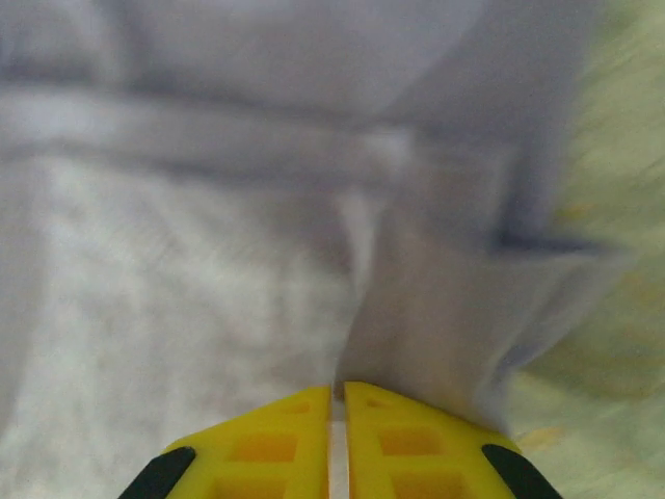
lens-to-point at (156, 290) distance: 0.105 m.
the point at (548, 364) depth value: 0.086 m.
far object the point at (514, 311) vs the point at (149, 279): The point at (149, 279).
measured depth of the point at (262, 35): 0.083 m.
